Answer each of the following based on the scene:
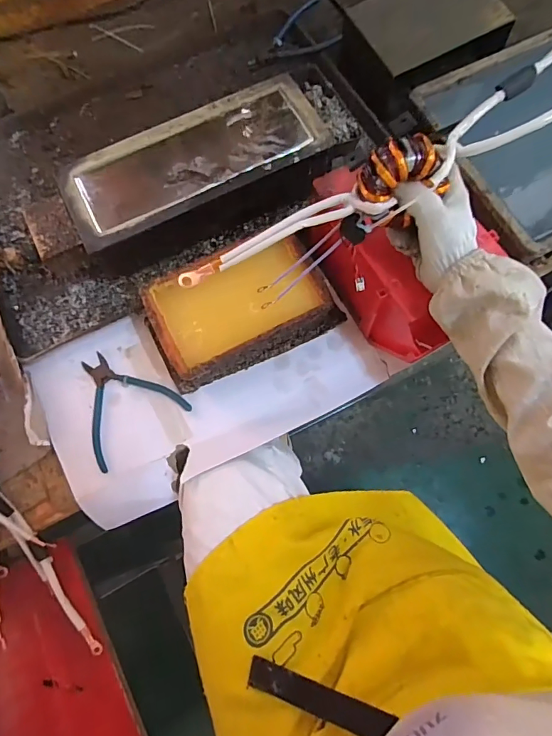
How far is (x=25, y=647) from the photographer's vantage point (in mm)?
532

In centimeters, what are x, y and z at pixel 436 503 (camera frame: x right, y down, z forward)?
(47.4, 40.1, 129.5)

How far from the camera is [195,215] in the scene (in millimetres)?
599

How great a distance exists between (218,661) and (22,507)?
299 millimetres

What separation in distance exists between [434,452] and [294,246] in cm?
96.6

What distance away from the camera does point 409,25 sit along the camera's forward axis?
63.5 cm

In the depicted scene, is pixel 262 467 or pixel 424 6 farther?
pixel 424 6

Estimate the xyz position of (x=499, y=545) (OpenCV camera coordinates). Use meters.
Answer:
(0.639, 0.508, 1.255)

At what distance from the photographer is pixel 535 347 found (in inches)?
14.91

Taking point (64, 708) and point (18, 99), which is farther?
point (18, 99)

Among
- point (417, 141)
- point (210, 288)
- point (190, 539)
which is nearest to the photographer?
point (417, 141)

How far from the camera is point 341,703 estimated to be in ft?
1.27

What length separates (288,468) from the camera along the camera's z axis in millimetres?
543

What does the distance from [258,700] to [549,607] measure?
1.11 metres

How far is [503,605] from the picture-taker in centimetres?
45.4

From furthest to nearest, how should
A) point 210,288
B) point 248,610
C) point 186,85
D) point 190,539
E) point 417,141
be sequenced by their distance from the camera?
1. point 186,85
2. point 210,288
3. point 190,539
4. point 248,610
5. point 417,141

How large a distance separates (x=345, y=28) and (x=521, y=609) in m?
0.83

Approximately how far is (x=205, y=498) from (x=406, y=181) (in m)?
0.38

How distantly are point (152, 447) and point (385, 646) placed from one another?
328 mm

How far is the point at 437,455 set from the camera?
1.29 metres

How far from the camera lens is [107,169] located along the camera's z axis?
561 millimetres

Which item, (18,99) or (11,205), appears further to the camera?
(18,99)

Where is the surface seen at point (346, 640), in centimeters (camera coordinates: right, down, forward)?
(6.9, 26.5, 42.7)
